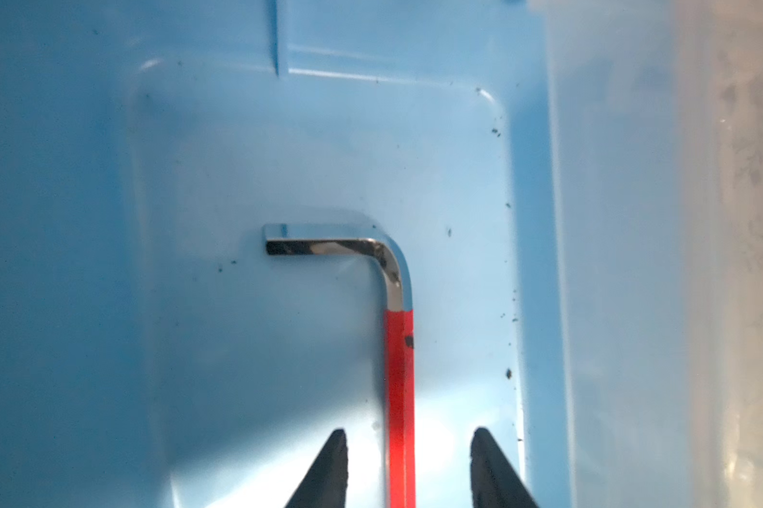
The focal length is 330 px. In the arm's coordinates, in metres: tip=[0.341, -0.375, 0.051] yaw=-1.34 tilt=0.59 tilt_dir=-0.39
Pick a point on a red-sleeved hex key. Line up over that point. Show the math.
Red-sleeved hex key: pixel (399, 398)
Spot straight below the gripper: (374, 405)
Offset right in the picture ≈ 0.008 m
Offset up in the picture ≈ 0.003 m
Picture right, in the arm's axes = (cos(yaw), sin(yaw)) = (cos(-1.34), sin(-1.34)) = (0.229, -0.973)
Picture up, in the arm's axes = (-sin(yaw), cos(yaw)) = (0.973, 0.229)
Move = offset right * picture right + offset up * picture up = 0.008 * (0.229, -0.973) + 0.003 * (0.973, 0.229) = (0.005, -0.007) m
New position = tip + move = (0.341, -0.375) + (0.005, -0.007) = (0.346, -0.382) m
Length of the move = sqrt(0.005^2 + (-0.007)^2) = 0.009 m
Lined up to begin with (within 0.02 m)? 0.009 < 0.02, so yes
